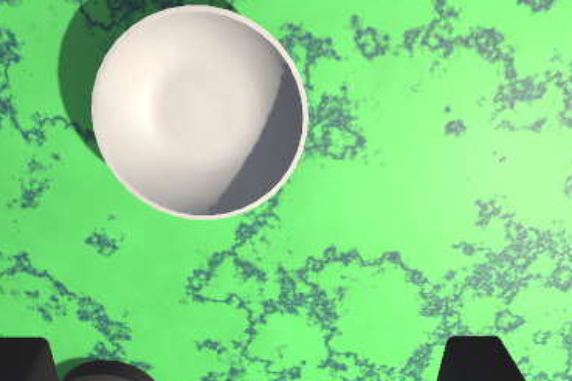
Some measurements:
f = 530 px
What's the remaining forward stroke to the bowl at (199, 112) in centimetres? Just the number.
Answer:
24.5
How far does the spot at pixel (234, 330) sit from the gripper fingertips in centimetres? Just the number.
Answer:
31.1
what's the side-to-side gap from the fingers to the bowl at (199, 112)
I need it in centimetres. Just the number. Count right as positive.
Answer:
-2.9
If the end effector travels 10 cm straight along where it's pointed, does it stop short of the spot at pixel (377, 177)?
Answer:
Yes.
